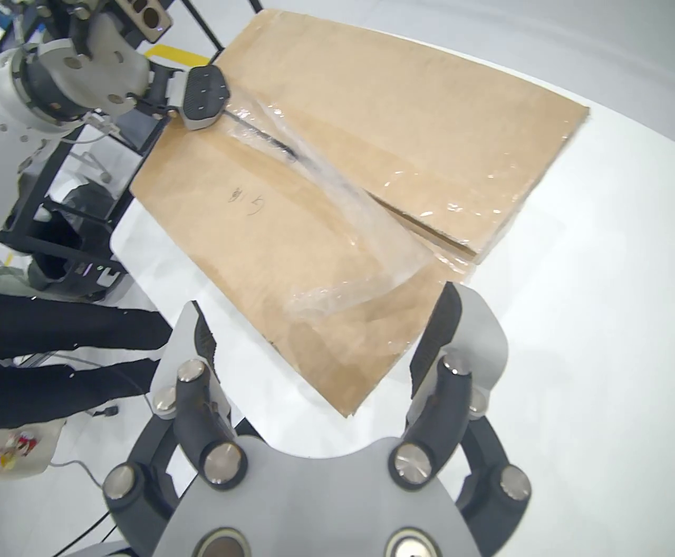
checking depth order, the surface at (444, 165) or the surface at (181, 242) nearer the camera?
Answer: That's the surface at (444, 165).
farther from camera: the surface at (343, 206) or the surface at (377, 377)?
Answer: It's the surface at (343, 206).
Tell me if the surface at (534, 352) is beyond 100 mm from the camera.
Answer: Yes
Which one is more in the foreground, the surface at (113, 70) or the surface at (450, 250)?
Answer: The surface at (450, 250) sits closer.
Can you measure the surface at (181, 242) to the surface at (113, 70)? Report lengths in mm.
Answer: Around 152 mm.
